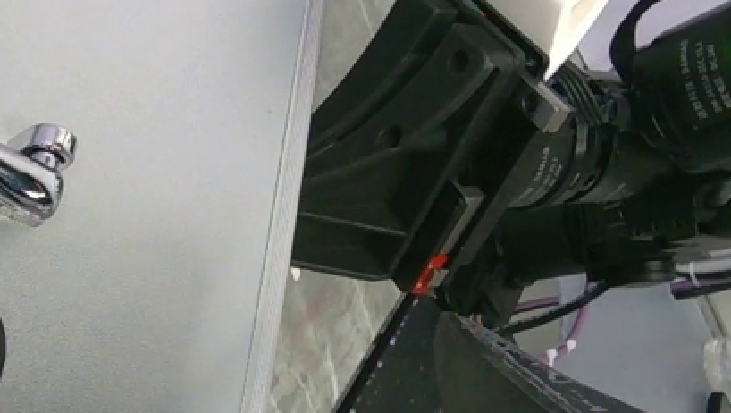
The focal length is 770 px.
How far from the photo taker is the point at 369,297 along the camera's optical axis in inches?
19.29

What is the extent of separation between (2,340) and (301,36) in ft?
0.438

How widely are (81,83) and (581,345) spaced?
595 mm

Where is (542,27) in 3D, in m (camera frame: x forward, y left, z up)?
(0.268, -0.057, 0.059)

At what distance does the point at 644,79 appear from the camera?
0.309m

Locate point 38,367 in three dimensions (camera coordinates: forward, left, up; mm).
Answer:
(150, 67, -33)

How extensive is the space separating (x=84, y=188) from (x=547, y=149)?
0.170m

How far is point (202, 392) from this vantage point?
0.181 m

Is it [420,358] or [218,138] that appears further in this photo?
[420,358]

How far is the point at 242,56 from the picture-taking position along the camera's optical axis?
0.712ft

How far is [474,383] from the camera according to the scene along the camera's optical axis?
0.425 ft

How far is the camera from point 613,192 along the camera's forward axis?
1.116ft

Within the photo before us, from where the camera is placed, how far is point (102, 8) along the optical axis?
0.183 m

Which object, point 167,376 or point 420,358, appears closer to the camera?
point 167,376

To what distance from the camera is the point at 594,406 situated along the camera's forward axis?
101 mm

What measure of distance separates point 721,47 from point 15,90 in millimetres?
237

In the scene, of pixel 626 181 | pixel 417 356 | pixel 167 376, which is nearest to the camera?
pixel 167 376

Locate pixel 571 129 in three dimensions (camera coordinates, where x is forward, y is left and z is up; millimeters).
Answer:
(286, -70, 27)

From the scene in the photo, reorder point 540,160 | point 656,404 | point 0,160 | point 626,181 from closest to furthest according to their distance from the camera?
point 0,160, point 540,160, point 626,181, point 656,404

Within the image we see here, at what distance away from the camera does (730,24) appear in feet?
0.950

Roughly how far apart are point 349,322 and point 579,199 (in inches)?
7.23

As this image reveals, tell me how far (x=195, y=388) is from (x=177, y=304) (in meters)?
0.021
